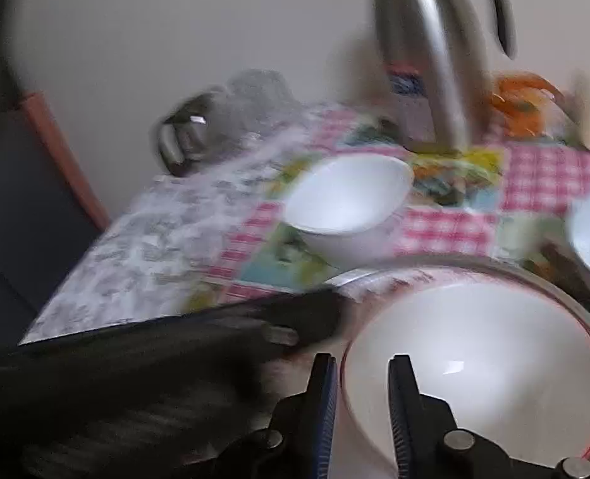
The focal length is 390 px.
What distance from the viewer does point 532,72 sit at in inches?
18.52

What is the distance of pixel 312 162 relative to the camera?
0.535 metres

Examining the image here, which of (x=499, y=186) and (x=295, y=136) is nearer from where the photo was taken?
(x=499, y=186)

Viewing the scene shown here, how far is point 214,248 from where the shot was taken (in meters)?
0.468

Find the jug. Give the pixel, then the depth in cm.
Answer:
(425, 52), 36.5 cm

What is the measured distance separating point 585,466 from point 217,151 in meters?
0.682

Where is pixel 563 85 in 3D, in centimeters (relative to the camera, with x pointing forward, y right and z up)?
(45.2, 39.3, 24.5)

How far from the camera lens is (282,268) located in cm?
39.1

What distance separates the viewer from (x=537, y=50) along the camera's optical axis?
1.459ft

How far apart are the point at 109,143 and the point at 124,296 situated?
922 millimetres

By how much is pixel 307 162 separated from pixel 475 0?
0.353 meters

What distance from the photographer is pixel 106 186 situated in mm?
1419

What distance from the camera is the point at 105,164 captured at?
1.307 meters

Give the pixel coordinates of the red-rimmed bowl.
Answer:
[479,374]

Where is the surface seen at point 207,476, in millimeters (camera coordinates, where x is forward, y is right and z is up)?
(72, -21, -51)

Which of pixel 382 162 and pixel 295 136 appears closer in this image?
pixel 382 162

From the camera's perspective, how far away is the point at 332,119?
62.4 cm

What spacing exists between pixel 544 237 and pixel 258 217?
0.325 m

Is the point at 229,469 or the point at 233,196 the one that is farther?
the point at 233,196
